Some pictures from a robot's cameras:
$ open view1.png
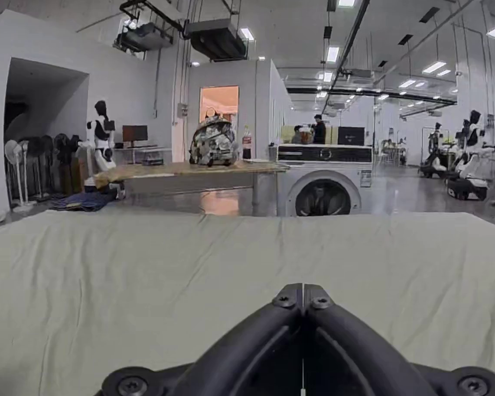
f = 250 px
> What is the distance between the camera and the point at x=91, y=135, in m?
approx. 3.35 meters
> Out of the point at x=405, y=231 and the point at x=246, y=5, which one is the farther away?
the point at x=246, y=5
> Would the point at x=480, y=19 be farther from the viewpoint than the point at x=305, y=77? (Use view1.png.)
no
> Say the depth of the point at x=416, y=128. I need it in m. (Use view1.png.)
approx. 6.08 meters
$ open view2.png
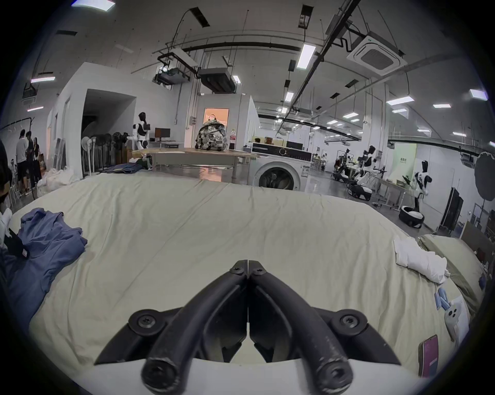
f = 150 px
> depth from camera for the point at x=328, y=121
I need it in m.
approx. 6.74 meters
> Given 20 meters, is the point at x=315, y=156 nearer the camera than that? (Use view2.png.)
yes
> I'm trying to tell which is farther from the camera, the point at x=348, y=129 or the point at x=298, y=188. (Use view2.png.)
the point at x=348, y=129
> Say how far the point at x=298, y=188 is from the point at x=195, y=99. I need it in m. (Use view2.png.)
approx. 6.38 meters
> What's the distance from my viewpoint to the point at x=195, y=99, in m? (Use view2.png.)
approx. 5.27 meters
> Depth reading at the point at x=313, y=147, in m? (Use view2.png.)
approx. 6.94 meters
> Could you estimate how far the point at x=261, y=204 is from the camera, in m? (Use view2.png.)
approx. 0.62 meters
